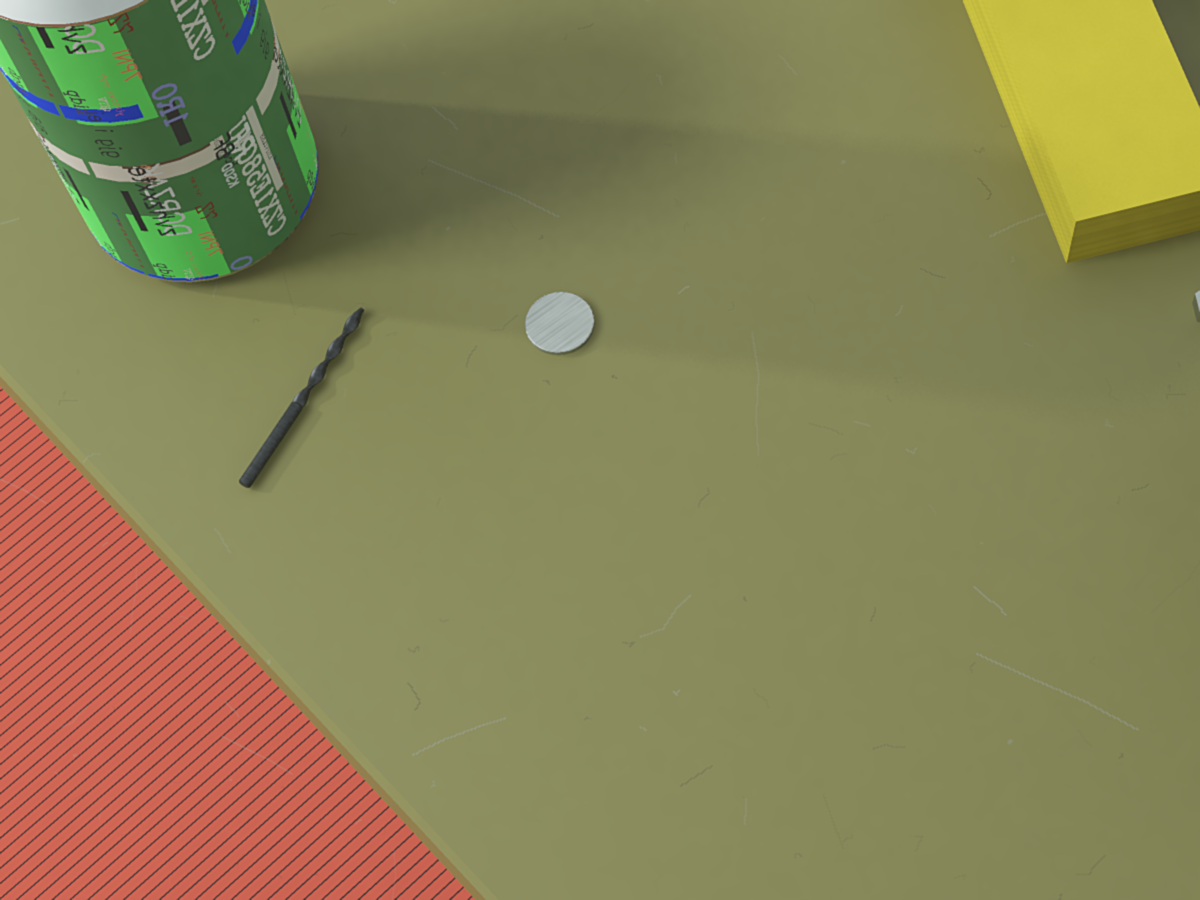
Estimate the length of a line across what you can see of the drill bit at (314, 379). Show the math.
Real size ≈ 5.8 cm
Edge pixels: (243, 485), (362, 308)
Size in pixels = sqrt((362 - 243)^2 + (485 - 308)^2) = 213 px
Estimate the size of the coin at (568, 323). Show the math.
Real size ≈ 1.8 cm
Edge pixels: (525, 323), (593, 323)
Size in pixels = 593 - 525 = 68 px
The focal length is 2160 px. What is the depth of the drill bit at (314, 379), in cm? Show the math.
Depth = focal length * real size / size in pixels = 2160 * 5.8 / 213 = 58.8 cm
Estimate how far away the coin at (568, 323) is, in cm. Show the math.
Depth = focal length * real size / size in pixels = 2160 * 1.8 / 68 = 57.2 cm
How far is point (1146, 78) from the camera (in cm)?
56.6
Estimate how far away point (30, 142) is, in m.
0.612
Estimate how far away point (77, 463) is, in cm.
58.0
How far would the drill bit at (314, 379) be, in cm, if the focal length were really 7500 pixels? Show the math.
Depth = focal length * real size / size in pixels = 7500 * 5.8 / 213 = 204.2 cm
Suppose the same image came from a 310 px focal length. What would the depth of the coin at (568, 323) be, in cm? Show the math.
Depth = focal length * real size / size in pixels = 310 * 1.8 / 68 = 8.2 cm
